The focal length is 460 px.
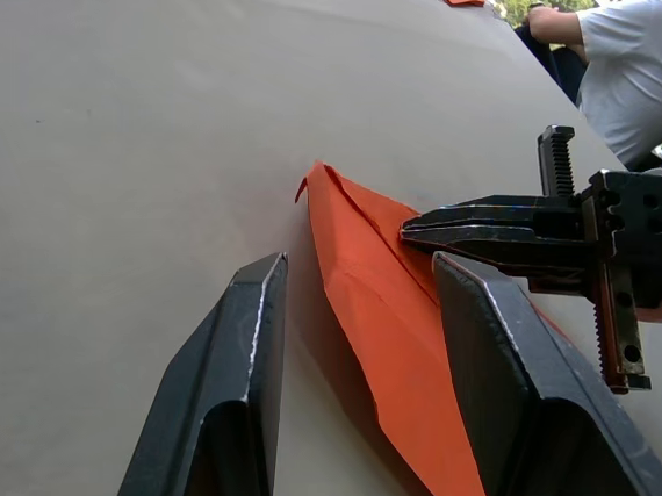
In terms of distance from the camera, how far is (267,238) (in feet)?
0.576

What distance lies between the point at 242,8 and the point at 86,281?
0.656 ft

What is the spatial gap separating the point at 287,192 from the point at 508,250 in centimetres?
9.4

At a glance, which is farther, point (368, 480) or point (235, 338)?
point (368, 480)

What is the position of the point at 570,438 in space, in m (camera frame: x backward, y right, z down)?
(-0.061, 0.032, 0.025)

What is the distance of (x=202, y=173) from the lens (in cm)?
17.7

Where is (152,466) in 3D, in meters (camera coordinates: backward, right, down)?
(-0.056, -0.022, 0.027)

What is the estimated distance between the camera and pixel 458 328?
3.38 inches

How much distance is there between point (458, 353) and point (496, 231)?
0.110 meters

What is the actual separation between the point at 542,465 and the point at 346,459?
0.277 feet

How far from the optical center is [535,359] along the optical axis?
2.54 inches

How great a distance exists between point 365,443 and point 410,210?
10.6cm

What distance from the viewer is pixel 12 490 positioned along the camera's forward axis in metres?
0.098

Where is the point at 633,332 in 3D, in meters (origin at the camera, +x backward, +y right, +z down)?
(-0.175, 0.116, 0.033)

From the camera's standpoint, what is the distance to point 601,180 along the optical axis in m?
0.181

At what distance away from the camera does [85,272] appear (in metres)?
0.129

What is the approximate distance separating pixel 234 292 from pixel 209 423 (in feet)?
0.077

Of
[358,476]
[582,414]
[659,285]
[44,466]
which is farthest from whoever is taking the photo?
[659,285]

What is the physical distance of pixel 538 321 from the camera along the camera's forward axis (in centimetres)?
7.0

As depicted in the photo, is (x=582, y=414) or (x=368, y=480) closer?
(x=582, y=414)

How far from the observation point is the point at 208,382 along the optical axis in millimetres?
63

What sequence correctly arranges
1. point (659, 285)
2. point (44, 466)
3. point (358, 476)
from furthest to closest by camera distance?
point (659, 285), point (358, 476), point (44, 466)

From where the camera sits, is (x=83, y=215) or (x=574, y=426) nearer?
(x=574, y=426)
